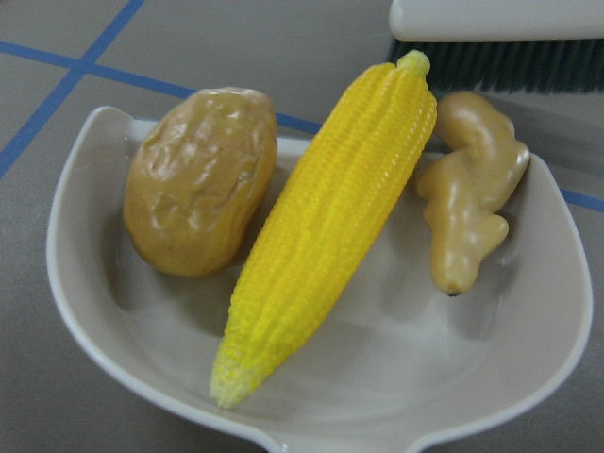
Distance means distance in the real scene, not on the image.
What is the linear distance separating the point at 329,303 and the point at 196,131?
0.093 m

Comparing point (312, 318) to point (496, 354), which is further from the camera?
point (496, 354)

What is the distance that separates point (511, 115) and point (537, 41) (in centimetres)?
7.2

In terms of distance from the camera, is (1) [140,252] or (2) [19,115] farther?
(2) [19,115]

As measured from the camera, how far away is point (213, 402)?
181 mm

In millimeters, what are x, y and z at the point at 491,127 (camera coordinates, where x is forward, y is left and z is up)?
(228, -98, 53)

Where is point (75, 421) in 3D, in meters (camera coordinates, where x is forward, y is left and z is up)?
(0.174, 0.091, -0.077)

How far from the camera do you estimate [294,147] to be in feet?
0.841

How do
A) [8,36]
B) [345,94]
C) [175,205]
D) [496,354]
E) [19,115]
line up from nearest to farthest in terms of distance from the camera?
[175,205] → [496,354] → [345,94] → [19,115] → [8,36]

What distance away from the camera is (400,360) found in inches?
7.97

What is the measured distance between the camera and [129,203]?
188 mm

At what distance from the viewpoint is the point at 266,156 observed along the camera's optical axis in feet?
0.634

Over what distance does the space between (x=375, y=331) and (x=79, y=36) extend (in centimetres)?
27.3

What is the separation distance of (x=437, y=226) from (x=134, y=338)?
0.150 meters

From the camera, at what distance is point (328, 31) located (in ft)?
1.087

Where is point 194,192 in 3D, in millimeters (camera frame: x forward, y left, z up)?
(182, 45, 15)

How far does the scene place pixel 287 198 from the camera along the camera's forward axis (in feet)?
0.646

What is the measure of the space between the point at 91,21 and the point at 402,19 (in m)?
0.218

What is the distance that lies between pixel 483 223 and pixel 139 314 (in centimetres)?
16.7

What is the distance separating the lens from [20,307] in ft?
0.642

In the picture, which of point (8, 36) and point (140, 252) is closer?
point (140, 252)

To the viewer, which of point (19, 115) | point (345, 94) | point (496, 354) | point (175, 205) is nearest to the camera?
point (175, 205)

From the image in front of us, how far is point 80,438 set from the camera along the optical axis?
17.2 cm
